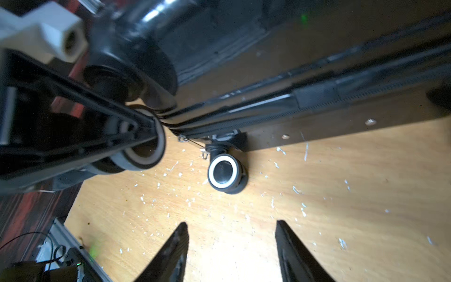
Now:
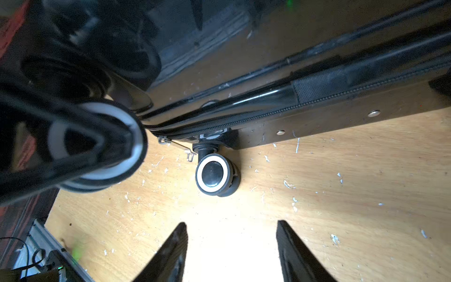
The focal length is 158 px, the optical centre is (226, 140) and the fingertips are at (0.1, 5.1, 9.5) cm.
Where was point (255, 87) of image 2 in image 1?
[262, 94]
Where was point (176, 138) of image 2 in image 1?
[193, 138]
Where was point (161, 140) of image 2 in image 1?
[180, 139]
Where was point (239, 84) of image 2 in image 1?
[249, 92]
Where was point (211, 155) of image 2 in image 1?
[222, 155]
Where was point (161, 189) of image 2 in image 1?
[175, 192]
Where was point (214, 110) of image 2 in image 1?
[227, 112]
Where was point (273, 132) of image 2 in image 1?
[279, 136]
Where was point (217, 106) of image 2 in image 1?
[229, 109]
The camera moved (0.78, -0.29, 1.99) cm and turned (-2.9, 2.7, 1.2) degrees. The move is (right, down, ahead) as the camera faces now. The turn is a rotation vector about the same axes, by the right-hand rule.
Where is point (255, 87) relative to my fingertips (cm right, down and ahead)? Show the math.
In image 1: (262, 94)
Lens distortion: small
Corrected for the turn = (262, 94) rotated by (2.9, -2.7, -1.2) degrees = (254, 85)
Parallax in y = 85 - 87 = -2 px, too small to triangulate
Depth ≈ 12.0 cm
Right of the camera ≈ 2.2 cm
Down from the camera ≈ -3.7 cm
From the fingertips = (right, down, depth) - fingertips = (2.2, -3.7, 12.0) - (0.1, 5.1, 9.5) = (2.1, -8.8, 2.5) cm
Is that point where the fingertips would close? no
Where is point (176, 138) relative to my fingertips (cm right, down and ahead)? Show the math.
In image 1: (193, 138)
Lens distortion: small
Corrected for the turn = (193, 138) rotated by (2.9, -2.7, -1.2) degrees = (185, 131)
Parallax in x = 185 - 176 = 9 px, too small to triangulate
Depth ≈ 19.8 cm
Right of the camera = (x - centre x) × depth / focal length = (176 - 226) × 19.8 / 158 = -6.3 cm
Down from the camera = (y - centre y) × depth / focal length = (138 - 140) × 19.8 / 158 = -0.3 cm
From the fingertips = (right, down, depth) - fingertips = (-6.3, -0.3, 19.8) - (0.1, 5.1, 9.5) = (-6.4, -5.4, 10.3) cm
Is that point where the fingertips would close? no
